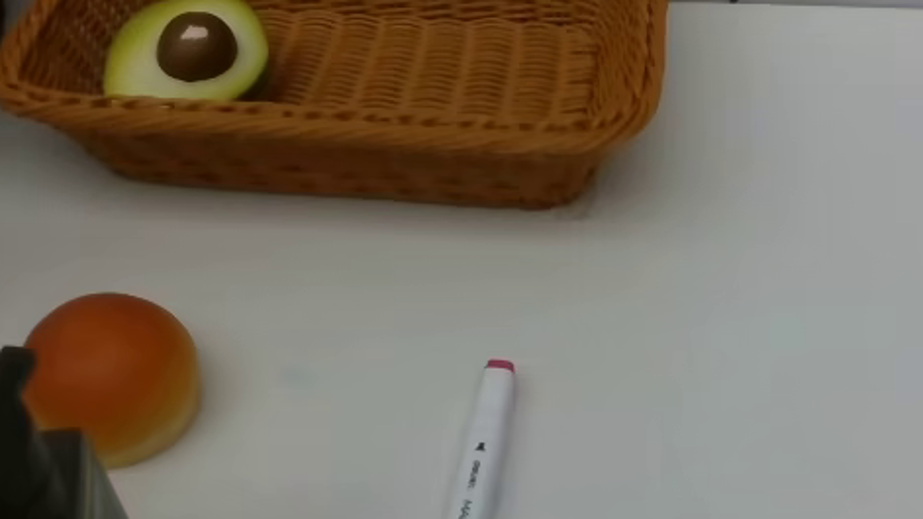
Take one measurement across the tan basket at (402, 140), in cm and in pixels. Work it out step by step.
True span: about 29.9 cm
Edges: (7, 30), (664, 59)
Span in pixels = sqrt((664 - 7)^2 + (59 - 30)^2) = 658 px
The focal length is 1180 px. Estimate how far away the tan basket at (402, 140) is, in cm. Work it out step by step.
Depth = focal length * true span / span in pixels = 1180 * 29.9 / 658 = 53.6 cm
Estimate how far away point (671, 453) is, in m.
0.461
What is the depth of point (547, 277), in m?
0.527
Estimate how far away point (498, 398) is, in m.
0.466
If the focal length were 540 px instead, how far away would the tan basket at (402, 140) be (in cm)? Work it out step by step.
Depth = focal length * true span / span in pixels = 540 * 29.9 / 658 = 24.5 cm
